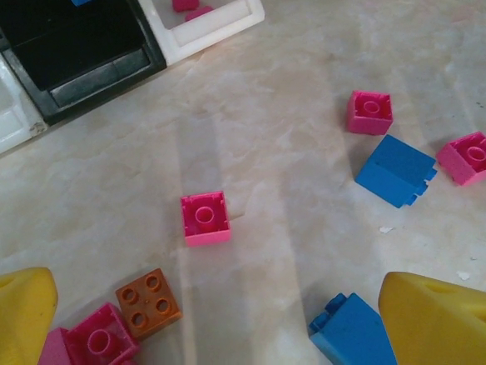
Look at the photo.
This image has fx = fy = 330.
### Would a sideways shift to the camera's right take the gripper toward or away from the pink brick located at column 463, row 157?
toward

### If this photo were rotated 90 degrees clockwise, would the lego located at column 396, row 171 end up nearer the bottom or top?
bottom

